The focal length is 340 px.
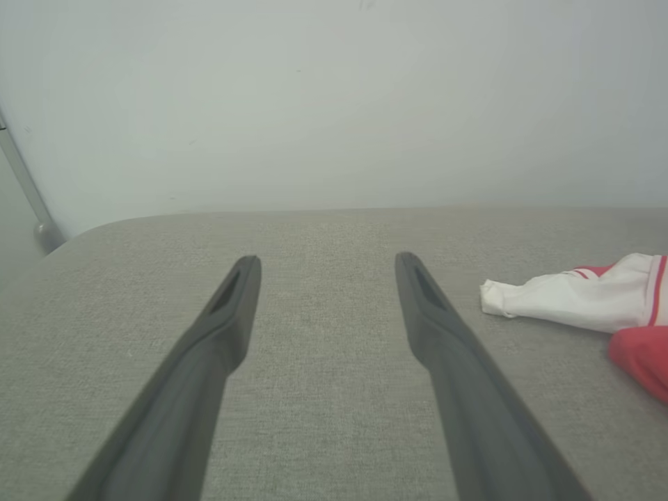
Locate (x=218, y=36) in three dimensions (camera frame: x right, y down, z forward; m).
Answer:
(-0.182, -0.338, 0.529)

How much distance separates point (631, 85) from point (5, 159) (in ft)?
3.69

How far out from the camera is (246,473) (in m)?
0.19

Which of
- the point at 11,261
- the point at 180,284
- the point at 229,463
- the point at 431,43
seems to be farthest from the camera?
the point at 11,261

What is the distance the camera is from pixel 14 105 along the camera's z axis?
590 mm

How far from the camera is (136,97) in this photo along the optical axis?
1.905 feet

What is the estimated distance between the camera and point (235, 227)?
17.03 inches

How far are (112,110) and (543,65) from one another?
74.1cm

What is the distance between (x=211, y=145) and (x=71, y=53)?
0.852 ft

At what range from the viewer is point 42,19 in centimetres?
51.6

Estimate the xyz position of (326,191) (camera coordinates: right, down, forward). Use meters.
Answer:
(-0.014, -0.115, 0.668)

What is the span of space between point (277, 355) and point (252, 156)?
0.47 m

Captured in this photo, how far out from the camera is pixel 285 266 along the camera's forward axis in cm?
34.7

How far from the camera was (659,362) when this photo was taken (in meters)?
0.20

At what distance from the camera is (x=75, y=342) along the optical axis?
275 mm

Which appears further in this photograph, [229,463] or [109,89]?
[109,89]

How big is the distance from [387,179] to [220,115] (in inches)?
12.73

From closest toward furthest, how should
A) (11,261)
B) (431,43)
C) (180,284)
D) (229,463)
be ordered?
(229,463)
(180,284)
(431,43)
(11,261)

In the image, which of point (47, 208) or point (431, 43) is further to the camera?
point (47, 208)

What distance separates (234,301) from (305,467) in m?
0.15

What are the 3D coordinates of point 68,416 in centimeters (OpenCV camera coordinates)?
(-17.2, 10.8, 22.1)

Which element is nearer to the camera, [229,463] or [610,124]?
[229,463]

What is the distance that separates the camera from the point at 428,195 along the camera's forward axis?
0.67m
